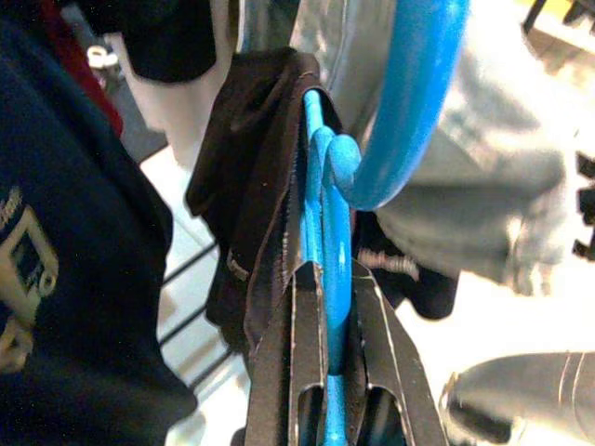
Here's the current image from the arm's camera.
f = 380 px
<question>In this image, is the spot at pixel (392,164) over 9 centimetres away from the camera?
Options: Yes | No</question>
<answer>No</answer>
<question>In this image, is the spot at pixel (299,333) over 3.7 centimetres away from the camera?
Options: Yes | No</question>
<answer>Yes</answer>
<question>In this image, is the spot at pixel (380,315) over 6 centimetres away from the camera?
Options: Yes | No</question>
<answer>Yes</answer>
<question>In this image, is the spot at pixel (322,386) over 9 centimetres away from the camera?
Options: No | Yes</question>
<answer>No</answer>
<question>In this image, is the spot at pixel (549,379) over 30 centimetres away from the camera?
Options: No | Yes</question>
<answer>Yes</answer>
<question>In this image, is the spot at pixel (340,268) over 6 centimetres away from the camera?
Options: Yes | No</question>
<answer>Yes</answer>
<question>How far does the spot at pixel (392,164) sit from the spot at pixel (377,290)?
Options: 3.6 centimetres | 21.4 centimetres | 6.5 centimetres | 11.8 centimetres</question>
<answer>3.6 centimetres</answer>
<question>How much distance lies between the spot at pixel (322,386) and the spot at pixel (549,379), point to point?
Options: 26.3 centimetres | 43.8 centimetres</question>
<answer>43.8 centimetres</answer>
